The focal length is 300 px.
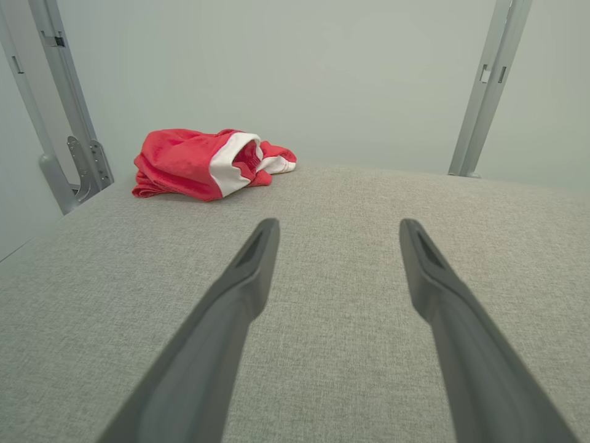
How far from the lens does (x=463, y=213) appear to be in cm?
32.5

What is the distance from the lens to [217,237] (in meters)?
0.294

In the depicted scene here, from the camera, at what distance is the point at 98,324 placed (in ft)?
0.731

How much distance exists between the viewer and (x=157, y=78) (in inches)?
26.64

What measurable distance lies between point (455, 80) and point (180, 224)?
569 mm

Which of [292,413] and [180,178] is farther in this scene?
[180,178]

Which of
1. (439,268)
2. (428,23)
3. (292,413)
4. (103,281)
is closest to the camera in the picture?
(439,268)

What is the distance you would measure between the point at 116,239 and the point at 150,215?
43mm

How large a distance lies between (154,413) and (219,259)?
0.713 ft

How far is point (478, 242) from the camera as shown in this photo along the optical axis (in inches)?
11.06

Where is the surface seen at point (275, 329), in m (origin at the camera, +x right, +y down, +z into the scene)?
(-0.013, 0.075, 0.214)

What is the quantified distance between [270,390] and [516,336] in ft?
0.575

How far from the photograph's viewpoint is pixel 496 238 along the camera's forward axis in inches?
11.24

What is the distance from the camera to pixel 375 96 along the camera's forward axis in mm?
606

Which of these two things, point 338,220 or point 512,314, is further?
point 338,220

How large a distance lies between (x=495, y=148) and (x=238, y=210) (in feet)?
1.927

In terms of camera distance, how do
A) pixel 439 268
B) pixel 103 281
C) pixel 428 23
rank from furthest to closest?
pixel 428 23
pixel 103 281
pixel 439 268

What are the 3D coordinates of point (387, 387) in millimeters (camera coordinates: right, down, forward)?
(57, 102, 180)

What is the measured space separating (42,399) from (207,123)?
0.627 meters

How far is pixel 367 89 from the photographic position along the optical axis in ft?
1.974

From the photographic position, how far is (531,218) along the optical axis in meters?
0.316

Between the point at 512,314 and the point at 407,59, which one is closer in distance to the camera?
the point at 512,314

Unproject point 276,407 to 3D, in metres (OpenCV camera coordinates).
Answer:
(-0.010, 0.107, 0.176)
